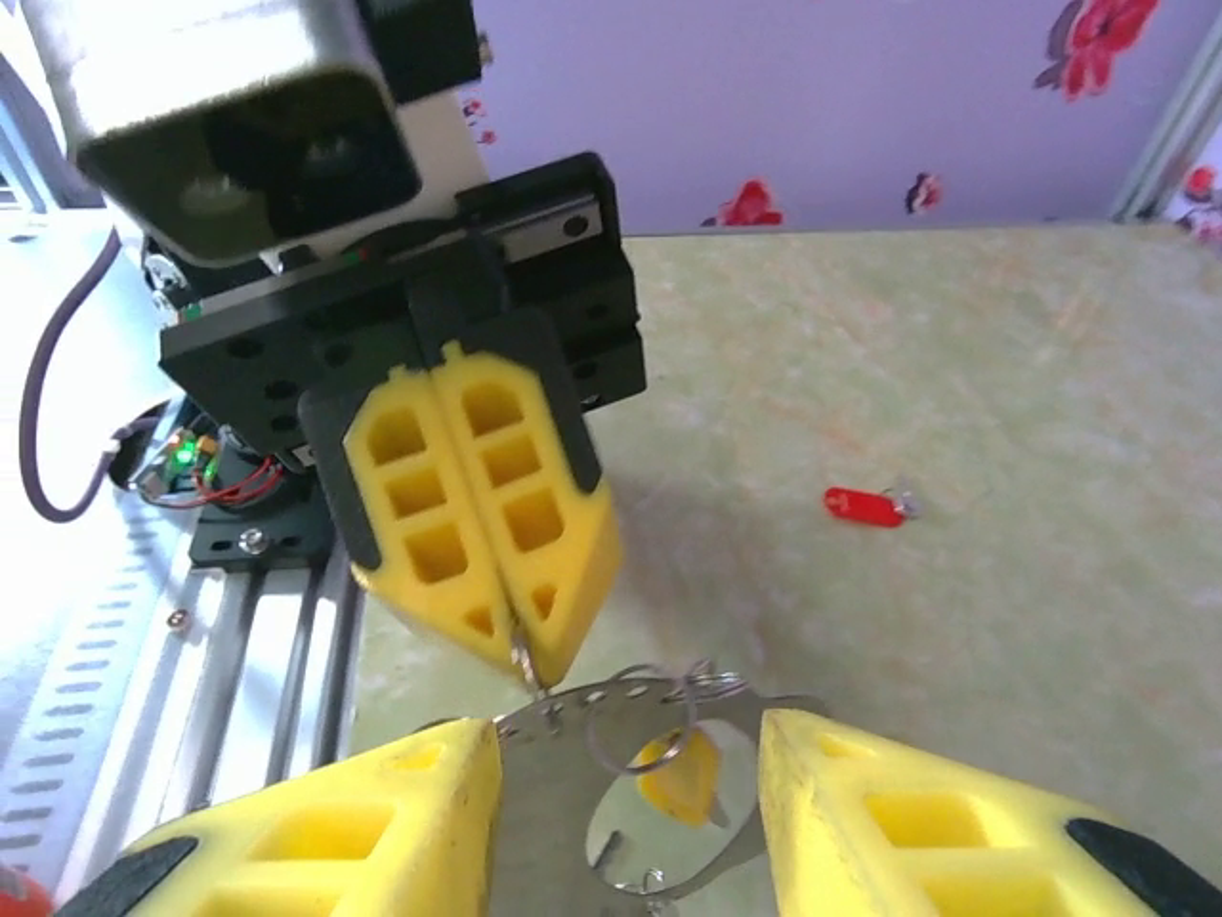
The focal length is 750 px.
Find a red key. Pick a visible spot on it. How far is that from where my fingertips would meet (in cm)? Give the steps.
Where the fingertips would meet: at (630, 751), depth: about 9.3 cm
Red key: at (846, 505), depth: about 42.1 cm
Forward = object depth - fingertip depth = 42.1 - 9.3 = 32.8 cm
Right of the fingertips: about 12.9 cm
Down from the fingertips: about -1.1 cm
Distance = sqrt(forward^2 + right^2 + down^2) = sqrt(32.8^2 + 12.9^2 + (-1.1)^2) = 35.3 cm
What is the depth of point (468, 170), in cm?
16.1
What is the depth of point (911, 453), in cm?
46.4
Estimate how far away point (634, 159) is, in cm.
68.1
